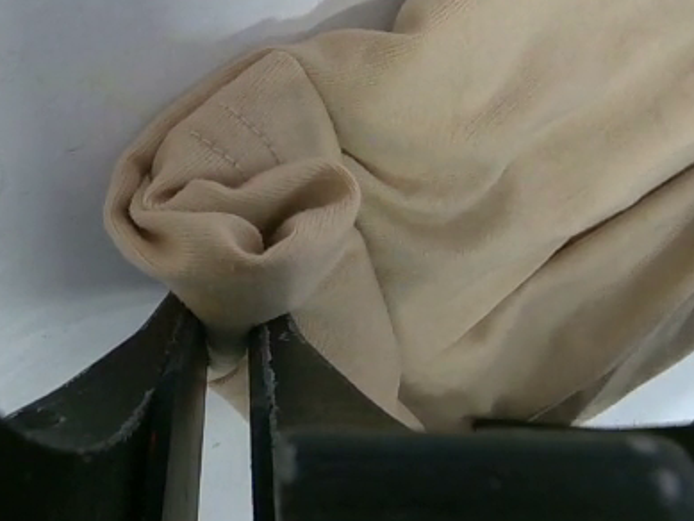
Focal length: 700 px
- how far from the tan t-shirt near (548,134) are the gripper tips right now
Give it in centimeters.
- roughly 8.4 cm
